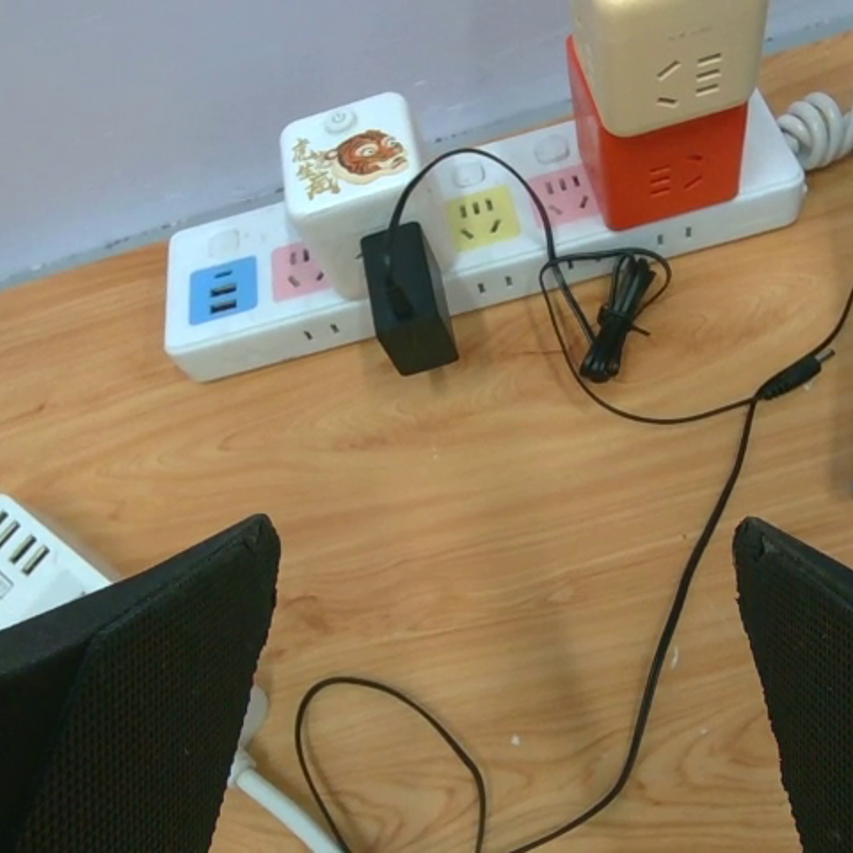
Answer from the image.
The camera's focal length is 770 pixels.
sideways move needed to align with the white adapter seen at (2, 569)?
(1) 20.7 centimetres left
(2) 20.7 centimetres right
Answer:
(1) 20.7 centimetres left
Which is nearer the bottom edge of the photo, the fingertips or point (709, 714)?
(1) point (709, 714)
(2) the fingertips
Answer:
(1) point (709, 714)
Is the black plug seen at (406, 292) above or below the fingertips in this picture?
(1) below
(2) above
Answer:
(2) above
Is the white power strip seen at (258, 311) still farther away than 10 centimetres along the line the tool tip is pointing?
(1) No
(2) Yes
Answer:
(2) Yes
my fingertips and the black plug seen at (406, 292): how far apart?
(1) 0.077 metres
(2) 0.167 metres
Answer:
(2) 0.167 metres
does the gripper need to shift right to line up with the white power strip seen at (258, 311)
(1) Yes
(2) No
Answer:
(2) No
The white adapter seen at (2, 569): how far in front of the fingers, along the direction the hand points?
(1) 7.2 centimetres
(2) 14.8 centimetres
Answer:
(1) 7.2 centimetres
